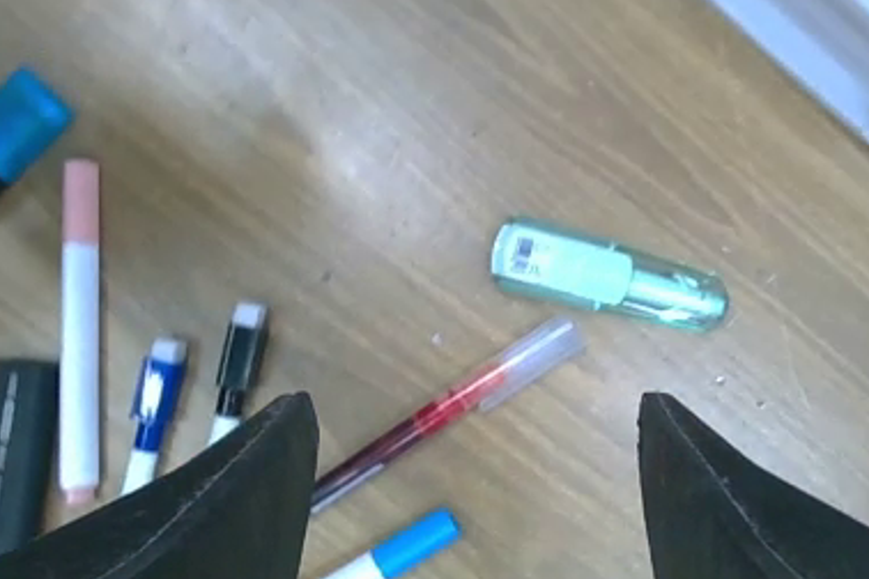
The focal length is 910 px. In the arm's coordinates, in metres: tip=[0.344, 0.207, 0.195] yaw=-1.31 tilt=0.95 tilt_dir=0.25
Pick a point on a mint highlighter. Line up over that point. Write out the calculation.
Mint highlighter: at (608, 274)
Where the gripper would land: (488, 392)
Error right in the picture ≈ 0.043 m
Error up in the picture ≈ 0.040 m
Picture right, in the arm's axes = (cos(yaw), sin(yaw)) = (cos(-1.31), sin(-1.31)) = (0.258, -0.966)
Picture up, in the arm's axes = (-sin(yaw), cos(yaw)) = (0.966, 0.258)
Move = error right × picture right + error up × picture up = 0.043 × (0.258, -0.966) + 0.040 × (0.966, 0.258) = (0.050, -0.031) m
Target = tip + move = (0.344, 0.207) + (0.050, -0.031) = (0.394, 0.176) m
Distance to move = √(0.050² + (-0.031)²) = 0.059 m
Already lined up (within 0.02 m)? 0.059 ≥ 0.02, so no
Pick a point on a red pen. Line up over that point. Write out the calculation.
Red pen: at (447, 412)
Where the gripper would land: (488, 392)
Error right in the picture ≈ -0.014 m
Error up in the picture ≈ -0.007 m
Picture right, in the arm's axes = (cos(yaw), sin(yaw)) = (cos(-1.31), sin(-1.31)) = (0.258, -0.966)
Picture up, in the arm's axes = (-sin(yaw), cos(yaw)) = (0.966, 0.258)
Move = error right × picture right + error up × picture up = -0.014 × (0.258, -0.966) + (-0.007) × (0.966, 0.258) = (-0.010, 0.012) m
Target = tip + move = (0.344, 0.207) + (-0.010, 0.012) = (0.334, 0.219) m
Distance to move = √((-0.010)² + 0.012²) = 0.016 m
Already lined up (within 0.02 m)? 0.016 < 0.02, so yes
